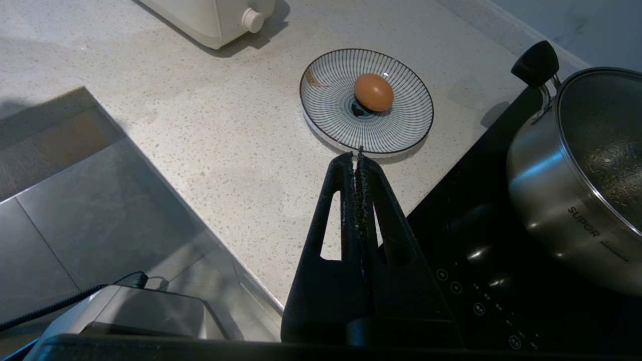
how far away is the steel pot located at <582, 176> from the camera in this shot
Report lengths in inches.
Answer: Roughly 11.8in.
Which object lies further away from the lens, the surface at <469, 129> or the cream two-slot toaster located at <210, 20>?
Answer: The farther one is the surface at <469, 129>.
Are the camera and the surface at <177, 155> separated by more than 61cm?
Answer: No.
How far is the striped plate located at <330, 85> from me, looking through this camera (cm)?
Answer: Its depth is about 46.0cm.
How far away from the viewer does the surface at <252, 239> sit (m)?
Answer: The camera is 0.347m from the surface at <252, 239>.
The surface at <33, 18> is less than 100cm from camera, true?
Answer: Yes.
